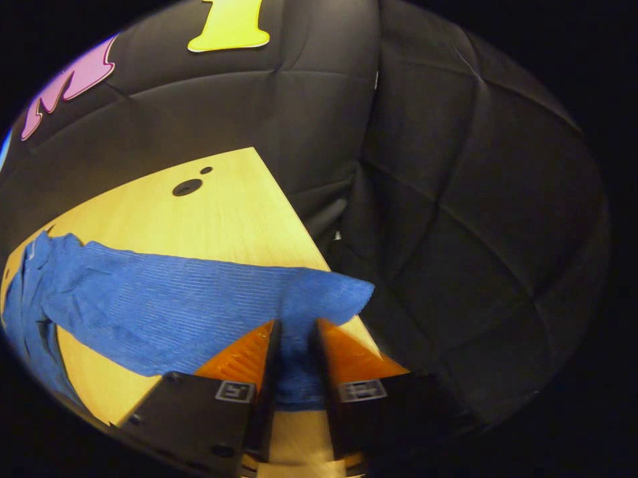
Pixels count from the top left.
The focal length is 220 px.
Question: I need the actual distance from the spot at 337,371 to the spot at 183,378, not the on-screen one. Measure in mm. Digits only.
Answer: 66

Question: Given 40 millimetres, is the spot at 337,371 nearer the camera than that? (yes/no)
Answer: No

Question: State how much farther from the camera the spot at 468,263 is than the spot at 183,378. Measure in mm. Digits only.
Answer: 330

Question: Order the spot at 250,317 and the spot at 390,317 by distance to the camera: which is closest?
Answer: spot at 250,317

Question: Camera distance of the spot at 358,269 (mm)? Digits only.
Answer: 743

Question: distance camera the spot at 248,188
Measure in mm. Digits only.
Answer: 288

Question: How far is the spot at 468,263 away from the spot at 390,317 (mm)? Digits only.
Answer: 371

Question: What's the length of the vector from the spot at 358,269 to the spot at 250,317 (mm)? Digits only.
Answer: 640

